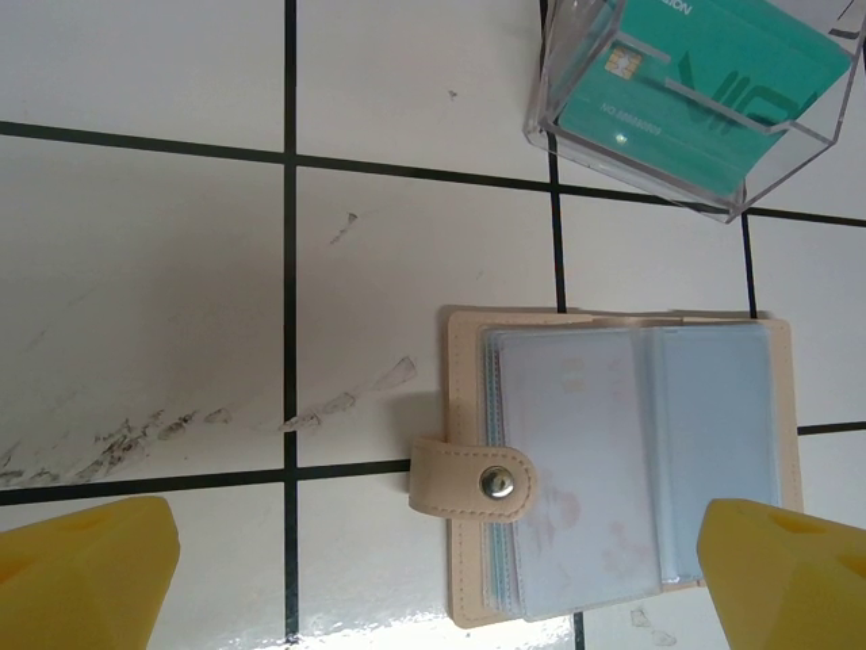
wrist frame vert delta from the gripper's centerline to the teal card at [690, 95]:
up: 6.3 centimetres
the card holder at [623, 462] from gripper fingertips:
12.2 centimetres
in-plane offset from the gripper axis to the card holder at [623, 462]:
right: 6.8 centimetres and down: 5.8 centimetres
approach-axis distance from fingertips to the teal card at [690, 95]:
12.9 centimetres
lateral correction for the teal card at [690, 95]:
right: 8.7 centimetres
